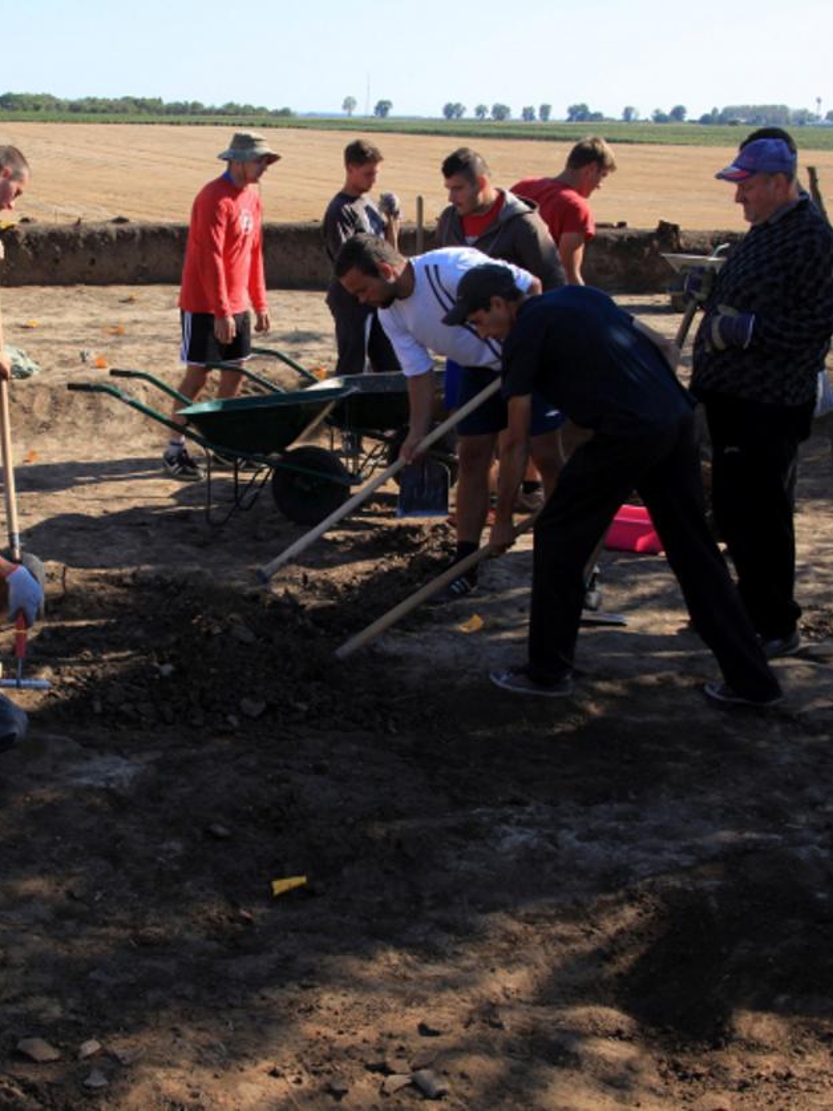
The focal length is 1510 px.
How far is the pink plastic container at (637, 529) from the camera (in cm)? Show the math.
Edge pixels: (604, 543), (662, 543)
True size ≈ 28.1 cm
Size in the image = 662 - 604 = 58 px
Depth = focal length · true size / size in the image = 1510 · 28.1 / 58 = 731.6 cm
